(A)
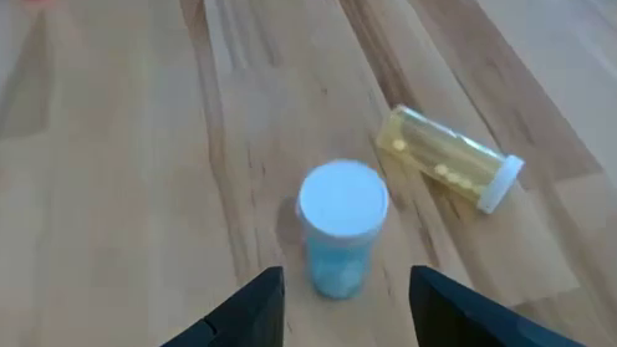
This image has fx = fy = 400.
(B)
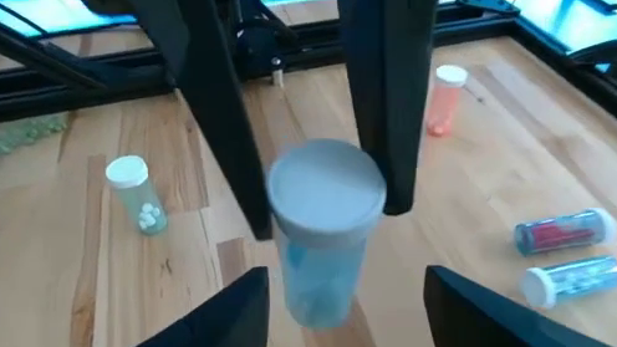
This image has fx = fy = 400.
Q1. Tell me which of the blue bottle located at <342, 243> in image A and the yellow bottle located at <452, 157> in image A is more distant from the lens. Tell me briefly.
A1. My answer is the yellow bottle.

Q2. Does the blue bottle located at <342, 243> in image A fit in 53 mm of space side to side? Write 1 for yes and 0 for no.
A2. 1

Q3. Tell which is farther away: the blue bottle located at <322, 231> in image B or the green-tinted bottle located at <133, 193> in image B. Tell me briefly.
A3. The green-tinted bottle, I'd say.

